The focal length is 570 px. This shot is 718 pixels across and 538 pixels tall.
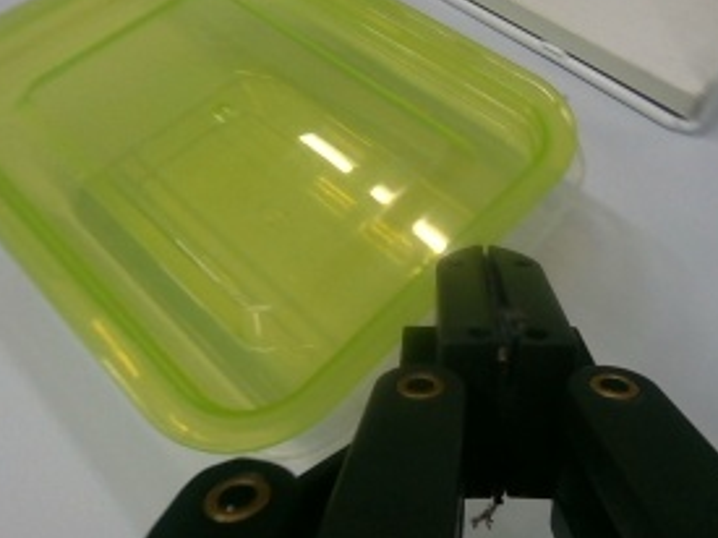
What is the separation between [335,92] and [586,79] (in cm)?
9.0

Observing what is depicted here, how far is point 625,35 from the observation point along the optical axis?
0.185 m

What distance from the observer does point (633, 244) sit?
16.1 cm

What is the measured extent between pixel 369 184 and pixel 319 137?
0.027 metres

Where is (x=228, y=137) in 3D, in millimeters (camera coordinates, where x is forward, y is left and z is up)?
(202, 44, 45)

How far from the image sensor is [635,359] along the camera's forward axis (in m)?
0.143

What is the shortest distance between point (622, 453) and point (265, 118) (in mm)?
173

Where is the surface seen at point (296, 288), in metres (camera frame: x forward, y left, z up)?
(0.170, 0.018, -0.006)

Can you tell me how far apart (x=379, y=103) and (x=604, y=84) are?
0.079 m

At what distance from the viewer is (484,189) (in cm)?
17.8

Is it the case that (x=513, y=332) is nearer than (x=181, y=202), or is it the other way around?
(x=513, y=332)

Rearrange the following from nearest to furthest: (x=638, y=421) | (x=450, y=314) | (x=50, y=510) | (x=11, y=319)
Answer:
(x=638, y=421)
(x=450, y=314)
(x=50, y=510)
(x=11, y=319)

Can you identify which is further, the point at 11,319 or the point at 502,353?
the point at 11,319

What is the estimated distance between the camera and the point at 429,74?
195mm

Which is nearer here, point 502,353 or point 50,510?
point 502,353

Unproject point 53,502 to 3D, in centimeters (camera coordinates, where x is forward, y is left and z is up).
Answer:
(15.0, 7.5, -5.8)

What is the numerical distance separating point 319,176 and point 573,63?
9.9 centimetres

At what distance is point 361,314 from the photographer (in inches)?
6.39

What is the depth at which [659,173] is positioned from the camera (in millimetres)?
172

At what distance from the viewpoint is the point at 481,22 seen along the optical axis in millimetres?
219

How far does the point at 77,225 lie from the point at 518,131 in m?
0.146

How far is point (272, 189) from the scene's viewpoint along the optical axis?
18.8 cm

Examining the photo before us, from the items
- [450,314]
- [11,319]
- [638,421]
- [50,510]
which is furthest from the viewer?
[11,319]
